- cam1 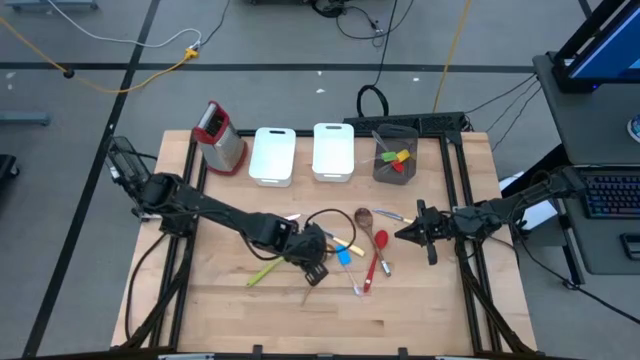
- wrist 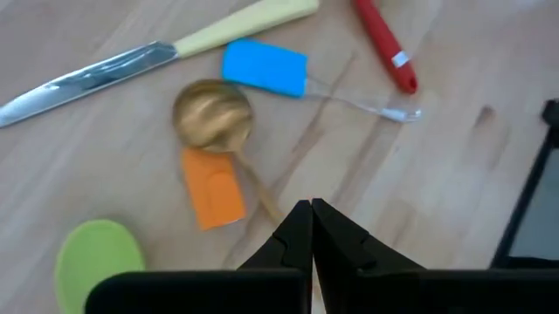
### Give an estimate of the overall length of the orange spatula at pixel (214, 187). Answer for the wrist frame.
Approximately 5.1 cm

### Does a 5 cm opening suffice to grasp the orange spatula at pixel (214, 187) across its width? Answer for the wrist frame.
Yes

